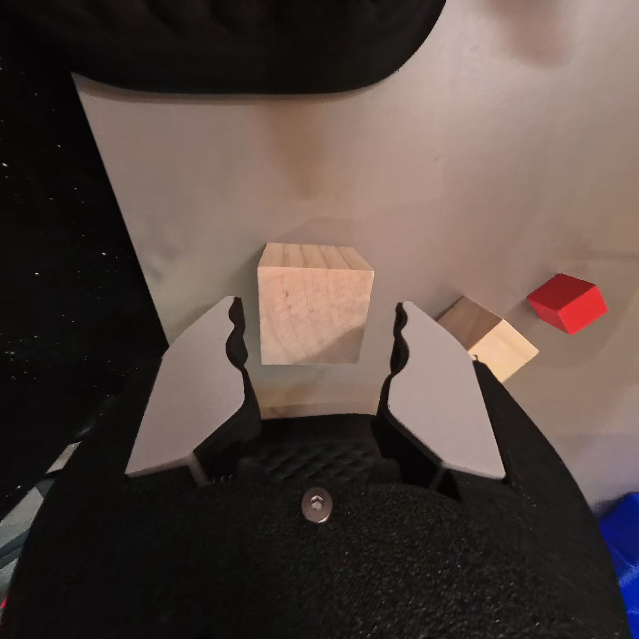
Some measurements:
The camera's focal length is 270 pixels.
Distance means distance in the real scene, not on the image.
How long would a straight line from the point at (534, 234) to the point at (127, 39) be?
The direct distance between the point at (534, 234) and the point at (127, 39) works out to 22.4 cm.

Estimate the true distance between the point at (64, 320) and the point at (465, 406).
Measured point to point, the point at (64, 320) and the point at (465, 406) are 22.0 cm apart.

What is the distance between the camera and the point at (544, 333)?
The depth of the point at (544, 333) is 20.4 cm.

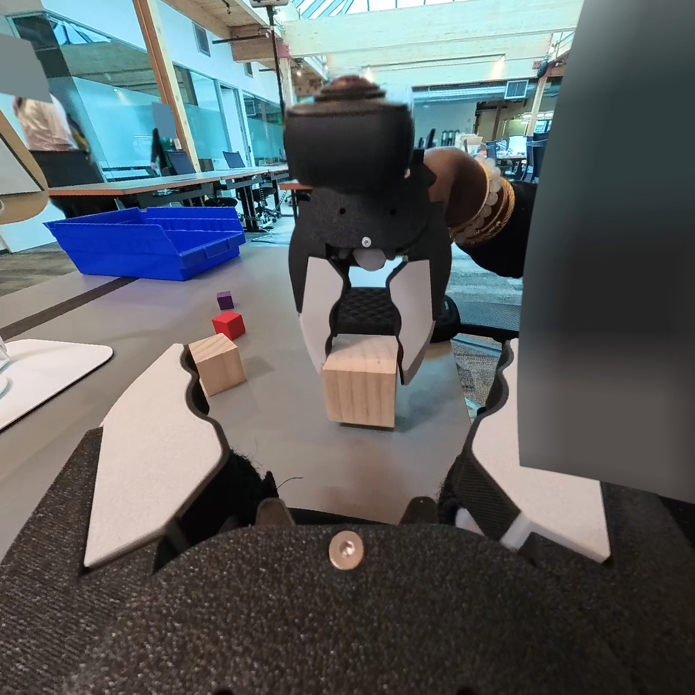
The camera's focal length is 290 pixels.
How long would a straight line from the point at (496, 462) to the point at (416, 176) be?
The direct distance between the point at (496, 462) and the point at (416, 176) works out to 15.6 cm.

Estimate the true distance between the point at (561, 27) and the point at (389, 440).
Measured point to point, the point at (561, 27) and the point at (389, 440) are 755.5 cm apart.

What is the distance between the camera and the point at (8, 394)?
The depth of the point at (8, 394) is 28.0 cm.

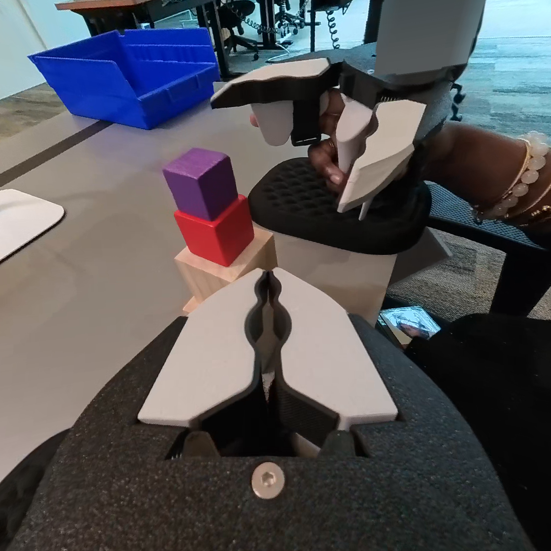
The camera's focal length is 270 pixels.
How long would a straight line from the point at (339, 136) to the point at (345, 209) be?
The direct distance between the point at (339, 136) and the point at (345, 209) works out to 9.5 cm.

Estimate the true distance between the point at (522, 53) and the point at (57, 30).
Measured point to point, the point at (522, 53) and the point at (57, 30) are 534.8 cm apart.

What is the distance between the camera and the point at (254, 50)?
The depth of the point at (254, 50) is 346.3 cm.

